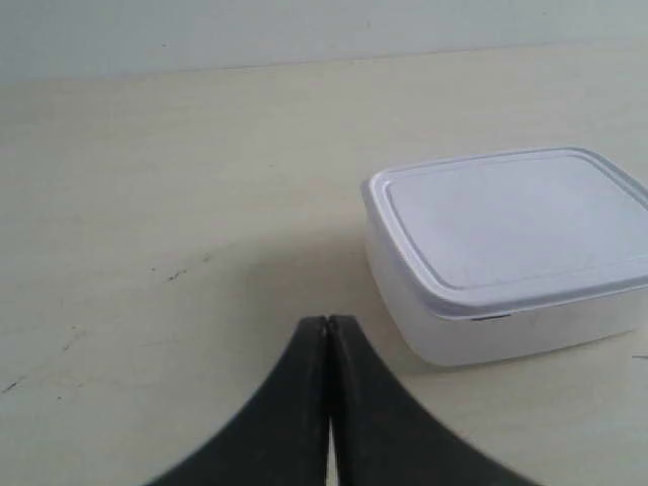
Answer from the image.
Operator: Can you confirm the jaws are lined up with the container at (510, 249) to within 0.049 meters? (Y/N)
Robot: N
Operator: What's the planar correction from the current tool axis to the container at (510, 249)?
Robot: The gripper should go 10.7 centimeters to the right and 4.5 centimeters down.
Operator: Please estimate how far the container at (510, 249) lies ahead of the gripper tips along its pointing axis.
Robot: 16.4 centimeters more.
